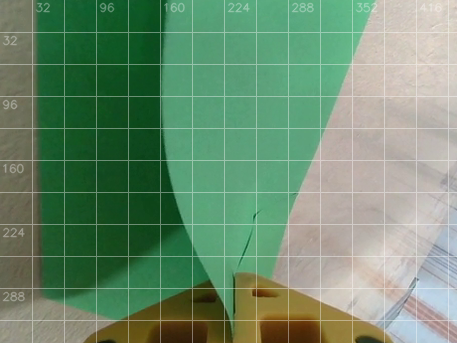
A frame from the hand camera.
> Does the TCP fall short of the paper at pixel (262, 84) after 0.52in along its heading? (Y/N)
Y
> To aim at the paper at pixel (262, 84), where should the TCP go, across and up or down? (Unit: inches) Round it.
Right by 0in and up by 2in
